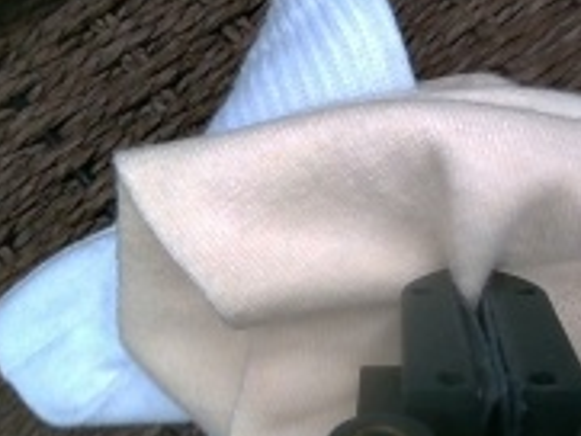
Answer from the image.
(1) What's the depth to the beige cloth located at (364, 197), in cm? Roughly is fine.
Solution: 10
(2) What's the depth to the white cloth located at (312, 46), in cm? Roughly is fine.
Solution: 14
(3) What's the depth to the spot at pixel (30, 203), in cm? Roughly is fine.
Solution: 17
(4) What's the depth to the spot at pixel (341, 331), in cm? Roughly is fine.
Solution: 11
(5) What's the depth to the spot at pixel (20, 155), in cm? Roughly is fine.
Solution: 17
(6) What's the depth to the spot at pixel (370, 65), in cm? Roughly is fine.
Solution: 14
